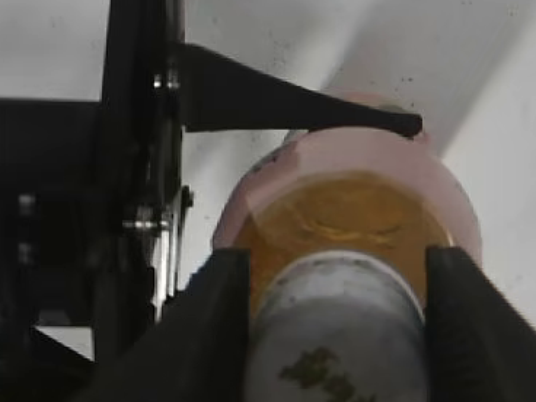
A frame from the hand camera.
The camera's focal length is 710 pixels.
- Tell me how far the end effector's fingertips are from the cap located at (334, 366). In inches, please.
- ~0.6 in
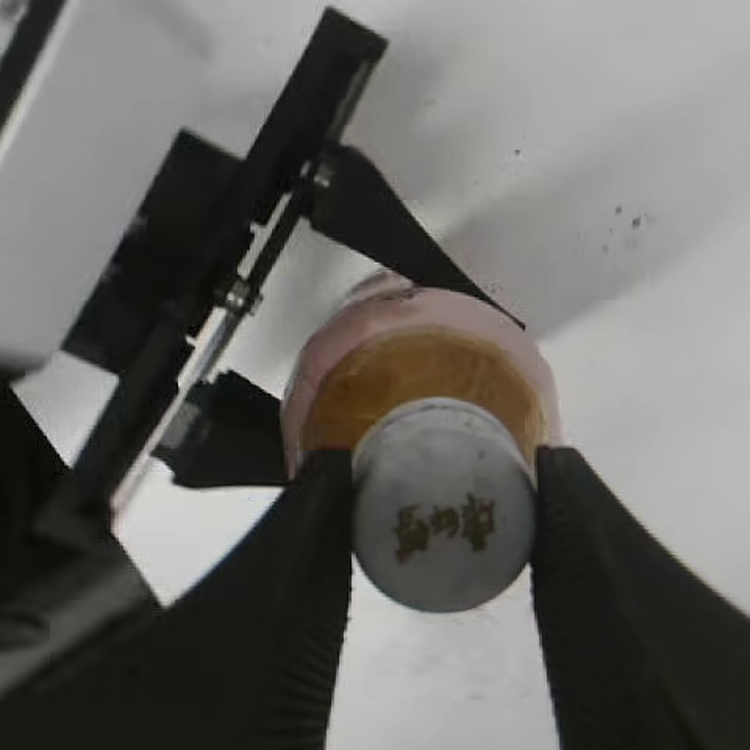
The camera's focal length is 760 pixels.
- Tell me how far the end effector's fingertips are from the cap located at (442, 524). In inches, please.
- ~0.5 in
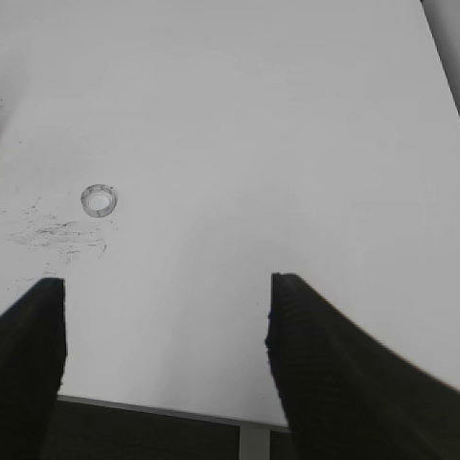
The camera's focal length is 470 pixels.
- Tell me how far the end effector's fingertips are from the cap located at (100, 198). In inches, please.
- ~12.8 in
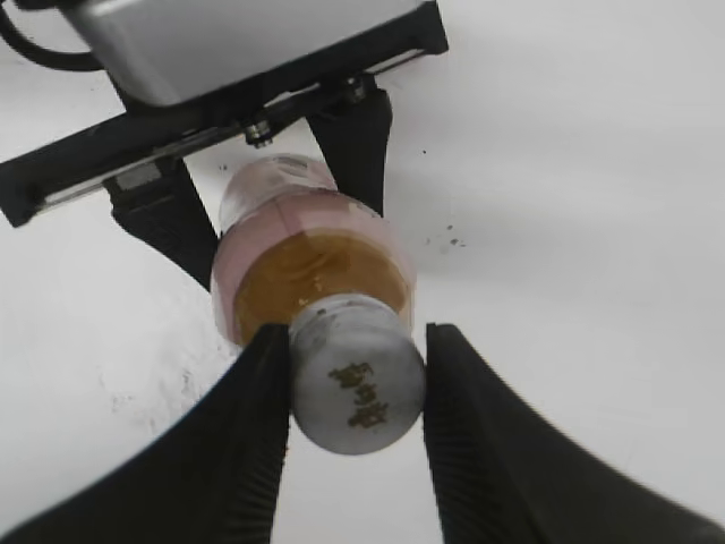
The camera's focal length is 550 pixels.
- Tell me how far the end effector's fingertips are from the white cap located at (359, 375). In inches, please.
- ~0.4 in
